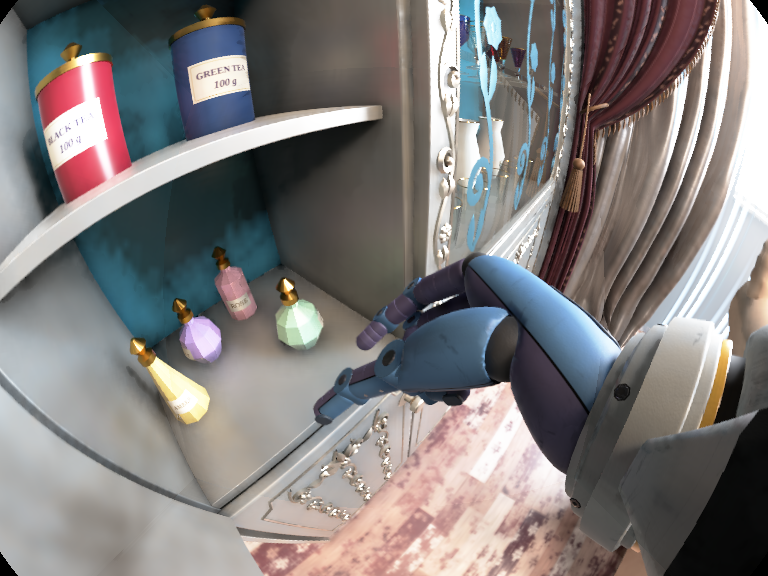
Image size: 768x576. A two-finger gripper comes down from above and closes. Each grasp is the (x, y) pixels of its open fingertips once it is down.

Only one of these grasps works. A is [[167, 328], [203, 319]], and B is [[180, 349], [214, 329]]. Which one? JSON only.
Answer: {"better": "A", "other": "misses"}

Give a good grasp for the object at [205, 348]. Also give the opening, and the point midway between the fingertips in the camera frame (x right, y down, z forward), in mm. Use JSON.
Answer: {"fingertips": [[171, 329], [203, 311]], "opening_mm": 50, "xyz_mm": [-250, 41, 295]}

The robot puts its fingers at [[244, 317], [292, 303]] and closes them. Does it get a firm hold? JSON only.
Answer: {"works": false, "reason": "finger_hits_object"}

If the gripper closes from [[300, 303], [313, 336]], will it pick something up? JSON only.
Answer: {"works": false, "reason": "finger_hits_object"}

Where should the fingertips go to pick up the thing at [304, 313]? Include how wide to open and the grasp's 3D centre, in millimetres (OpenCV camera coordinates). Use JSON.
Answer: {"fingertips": [[266, 311], [314, 296]], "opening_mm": 60, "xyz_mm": [-108, 18, 313]}

